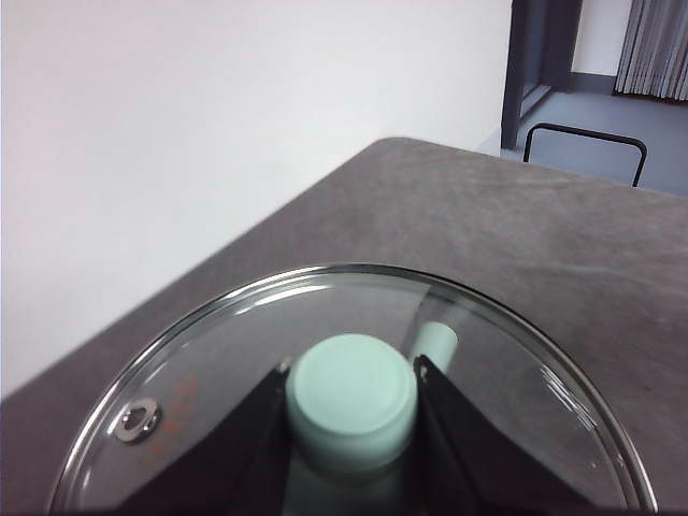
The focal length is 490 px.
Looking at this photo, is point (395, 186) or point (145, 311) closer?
point (145, 311)

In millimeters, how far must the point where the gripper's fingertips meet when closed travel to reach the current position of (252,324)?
60

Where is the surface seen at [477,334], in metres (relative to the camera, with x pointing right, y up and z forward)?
(0.042, -0.026, 0.164)

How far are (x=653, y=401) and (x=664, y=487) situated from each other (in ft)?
0.277

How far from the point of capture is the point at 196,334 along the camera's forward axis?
16.9 centimetres

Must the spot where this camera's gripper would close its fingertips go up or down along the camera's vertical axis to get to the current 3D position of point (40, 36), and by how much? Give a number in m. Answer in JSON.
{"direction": "up", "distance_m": 0.225}

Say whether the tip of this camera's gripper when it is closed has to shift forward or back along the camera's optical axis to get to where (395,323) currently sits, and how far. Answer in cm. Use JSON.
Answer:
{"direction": "forward", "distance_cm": 4.5}

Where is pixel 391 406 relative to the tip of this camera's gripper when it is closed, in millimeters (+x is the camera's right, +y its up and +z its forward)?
(6, 2, -31)

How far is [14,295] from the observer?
485 mm

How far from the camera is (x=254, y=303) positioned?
0.177 meters

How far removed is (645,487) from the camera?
0.406 ft

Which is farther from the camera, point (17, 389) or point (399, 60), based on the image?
point (399, 60)

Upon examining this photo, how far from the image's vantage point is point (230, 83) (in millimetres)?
612

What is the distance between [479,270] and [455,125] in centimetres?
68.5

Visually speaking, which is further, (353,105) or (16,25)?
(353,105)

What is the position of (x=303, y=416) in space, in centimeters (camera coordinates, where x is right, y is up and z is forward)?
(-0.9, -3.0, 9.1)

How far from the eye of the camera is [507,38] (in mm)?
1283

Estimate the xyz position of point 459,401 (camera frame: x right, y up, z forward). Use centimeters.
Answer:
(2.1, -2.8, 9.6)

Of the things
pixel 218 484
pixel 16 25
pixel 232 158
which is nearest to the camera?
pixel 218 484

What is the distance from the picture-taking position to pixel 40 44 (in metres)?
0.430

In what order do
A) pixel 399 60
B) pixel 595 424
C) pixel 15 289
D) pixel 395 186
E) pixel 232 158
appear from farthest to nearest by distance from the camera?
pixel 399 60, pixel 395 186, pixel 232 158, pixel 15 289, pixel 595 424

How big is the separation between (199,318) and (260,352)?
0.027 m

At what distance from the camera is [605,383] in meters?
0.469

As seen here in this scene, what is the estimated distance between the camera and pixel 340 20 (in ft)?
2.420

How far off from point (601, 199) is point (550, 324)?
0.914 ft

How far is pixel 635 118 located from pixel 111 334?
116.80 inches

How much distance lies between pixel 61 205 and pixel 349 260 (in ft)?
1.082
